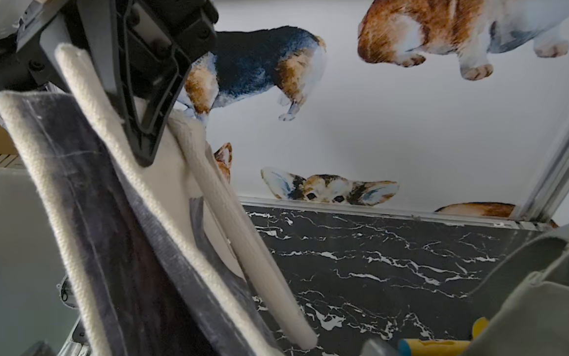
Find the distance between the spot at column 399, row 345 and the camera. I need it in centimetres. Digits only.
49.4
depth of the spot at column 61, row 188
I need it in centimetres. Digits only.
9.1
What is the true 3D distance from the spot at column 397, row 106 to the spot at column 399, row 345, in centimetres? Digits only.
37.7
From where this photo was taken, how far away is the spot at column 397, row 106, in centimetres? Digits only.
66.6
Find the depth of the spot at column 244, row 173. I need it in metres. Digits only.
0.763
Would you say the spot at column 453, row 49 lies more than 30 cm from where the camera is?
yes
